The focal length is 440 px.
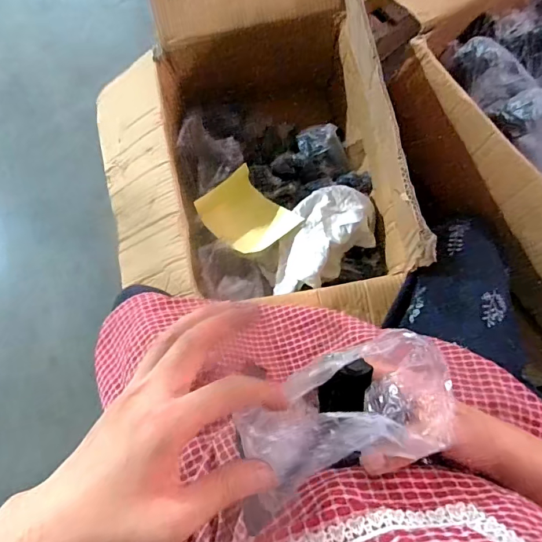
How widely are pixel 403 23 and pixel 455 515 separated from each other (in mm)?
621

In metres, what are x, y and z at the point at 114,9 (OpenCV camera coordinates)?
(-0.516, -0.865, 1.443)

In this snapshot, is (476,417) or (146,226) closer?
(476,417)

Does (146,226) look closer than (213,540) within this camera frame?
No

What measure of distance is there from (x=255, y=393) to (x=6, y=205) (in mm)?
1167

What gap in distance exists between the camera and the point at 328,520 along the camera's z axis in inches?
10.91

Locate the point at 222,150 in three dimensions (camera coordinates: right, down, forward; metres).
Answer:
(-0.100, -0.249, 0.904)

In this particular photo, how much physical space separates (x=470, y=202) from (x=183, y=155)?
0.537m

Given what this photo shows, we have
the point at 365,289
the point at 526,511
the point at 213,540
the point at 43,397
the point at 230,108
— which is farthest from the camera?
the point at 43,397

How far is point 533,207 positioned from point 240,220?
0.474m

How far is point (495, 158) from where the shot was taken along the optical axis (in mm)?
603

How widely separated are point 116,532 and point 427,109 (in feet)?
2.127

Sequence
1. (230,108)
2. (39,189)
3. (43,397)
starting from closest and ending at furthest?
(230,108), (43,397), (39,189)

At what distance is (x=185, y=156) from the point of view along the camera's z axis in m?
0.875

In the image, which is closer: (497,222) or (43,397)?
(497,222)

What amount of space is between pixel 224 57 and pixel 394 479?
0.785 m

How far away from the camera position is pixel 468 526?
10.38 inches

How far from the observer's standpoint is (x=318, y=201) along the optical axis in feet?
2.682

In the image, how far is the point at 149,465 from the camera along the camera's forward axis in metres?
0.226

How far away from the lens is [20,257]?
1.157 meters

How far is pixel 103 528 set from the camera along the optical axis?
0.222 meters

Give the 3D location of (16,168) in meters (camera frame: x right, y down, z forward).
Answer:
(-0.712, -0.286, 1.222)

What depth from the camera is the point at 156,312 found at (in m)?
0.576
